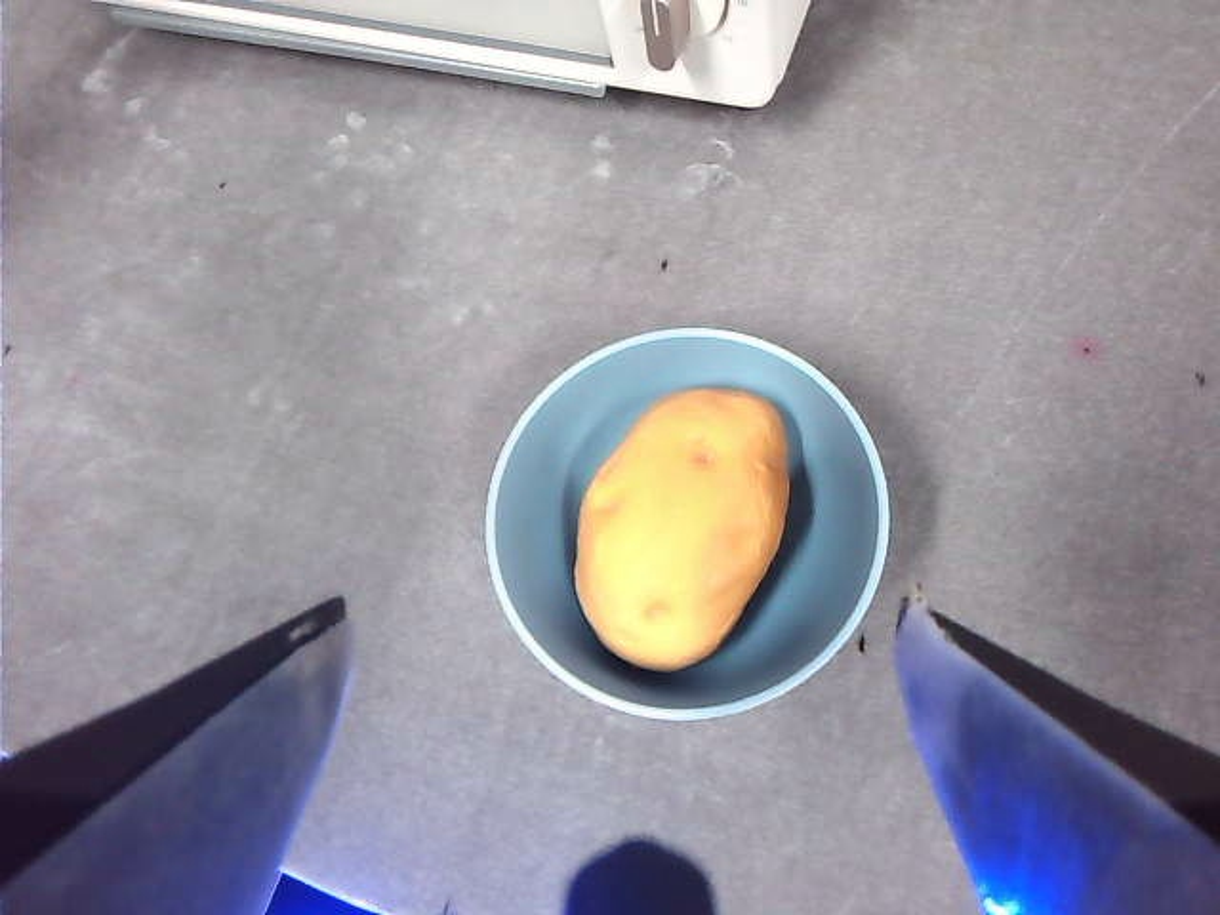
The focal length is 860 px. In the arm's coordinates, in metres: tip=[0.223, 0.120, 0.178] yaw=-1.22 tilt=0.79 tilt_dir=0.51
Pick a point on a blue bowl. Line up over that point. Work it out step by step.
Blue bowl: pixel (807, 609)
Spot straight below the gripper: (685, 715)
Offset right in the image ≈ 0.038 m
Offset up in the image ≈ 0.037 m
Image right, in the arm's axes = (cos(yaw), sin(yaw)) = (cos(-1.22), sin(-1.22)) = (0.344, -0.939)
Image up, in the arm's axes = (-sin(yaw), cos(yaw)) = (0.939, 0.344)
Move = offset right · image right + offset up · image up = 0.038 · (0.344, -0.939) + 0.037 · (0.939, 0.344) = (0.048, -0.023) m
Goal = tip + move = (0.223, 0.120) + (0.048, -0.023) = (0.271, 0.097) m
Length of the move = √(0.048² + (-0.023)²) = 0.053 m
Already lined up (within 0.02 m)? 0.053 ≥ 0.02, so no
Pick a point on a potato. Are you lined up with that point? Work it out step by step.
Potato: pixel (683, 509)
Spot straight below the gripper: (685, 715)
Offset right in the image ≈ 0.001 m
Offset up in the image ≈ 0.058 m
Image right, in the arm's axes = (cos(yaw), sin(yaw)) = (cos(-1.22), sin(-1.22)) = (0.344, -0.939)
Image up, in the arm's axes = (-sin(yaw), cos(yaw)) = (0.939, 0.344)
Move = offset right · image right + offset up · image up = 0.001 · (0.344, -0.939) + 0.058 · (0.939, 0.344) = (0.055, 0.019) m
Goal = tip + move = (0.223, 0.120) + (0.055, 0.019) = (0.278, 0.139) m
Length of the move = √(0.055² + 0.019²) = 0.058 m
Lined up (within 0.02 m)? 0.058 ≥ 0.02, so no
